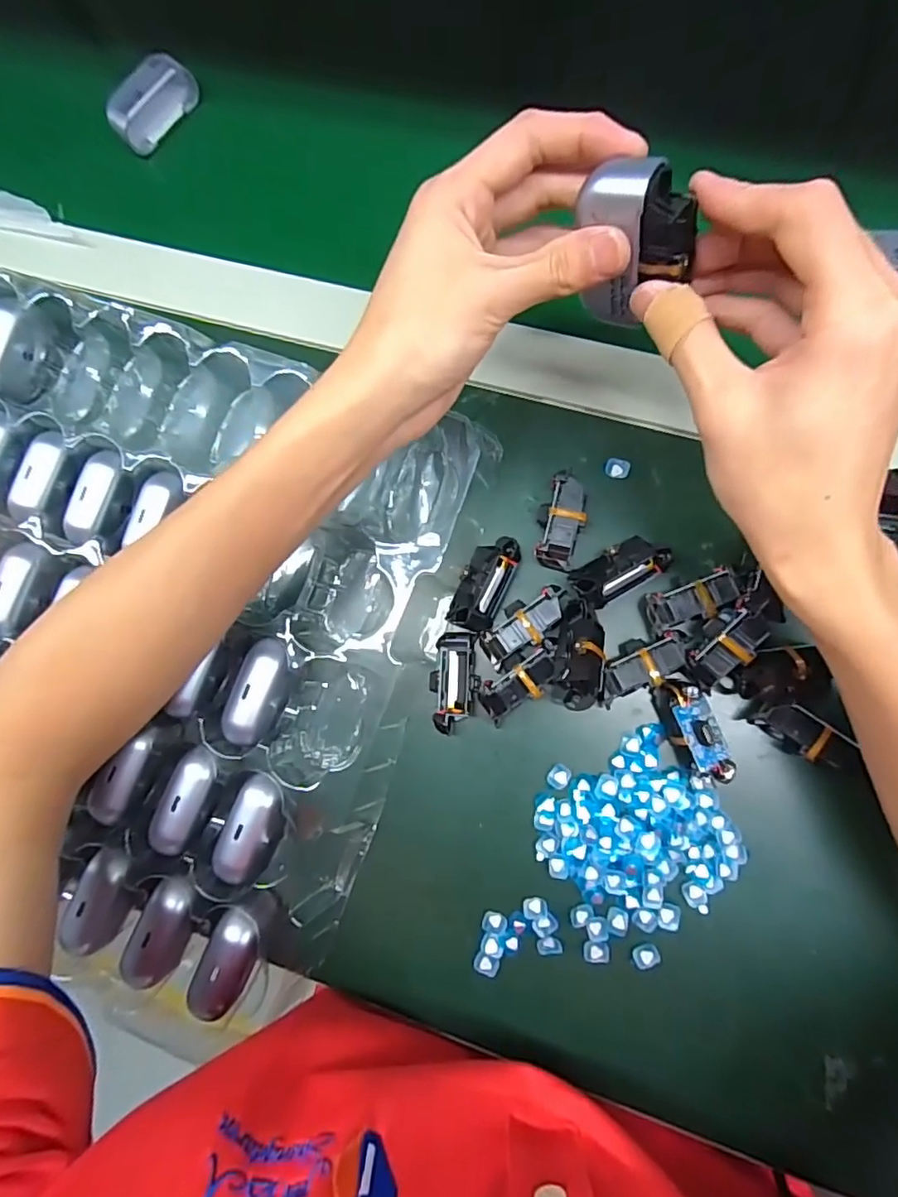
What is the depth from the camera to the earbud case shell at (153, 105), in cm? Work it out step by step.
Edges: (185, 67), (119, 138)
Actual size parallel to the image plane: about 6.4 cm
Size in pixels = sqrt((185 - 119)^2 + (138 - 67)^2) = 97 px
Focal length: about 570 px
Distance from the camera = focal length * actual size / size in pixels = 570 * 6.4 / 97 = 37.6 cm
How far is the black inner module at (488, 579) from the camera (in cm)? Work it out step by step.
Edges: (505, 536), (463, 629)
Actual size parallel to the image plane: about 5.5 cm
Size in pixels = sqrt((505 - 463)^2 + (629 - 536)^2) = 102 px
Distance from the camera = focal length * actual size / size in pixels = 570 * 5.5 / 102 = 30.7 cm
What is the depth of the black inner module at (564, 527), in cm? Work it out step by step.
Edges: (575, 478), (544, 566)
Actual size parallel to the image plane: about 5.1 cm
Size in pixels = sqrt((575 - 544)^2 + (566 - 478)^2) = 93 px
Distance from the camera = focal length * actual size / size in pixels = 570 * 5.1 / 93 = 31.3 cm
